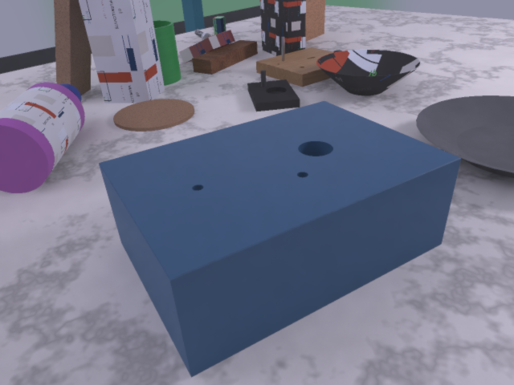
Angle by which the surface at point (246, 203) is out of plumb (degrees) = 90
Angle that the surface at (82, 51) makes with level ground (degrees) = 73
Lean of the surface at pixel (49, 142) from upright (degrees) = 13
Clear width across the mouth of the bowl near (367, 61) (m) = 0.124
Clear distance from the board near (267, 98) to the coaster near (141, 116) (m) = 0.072
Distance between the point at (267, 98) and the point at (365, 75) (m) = 0.153
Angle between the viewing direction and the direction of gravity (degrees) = 58
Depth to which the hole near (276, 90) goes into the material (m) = 0.006
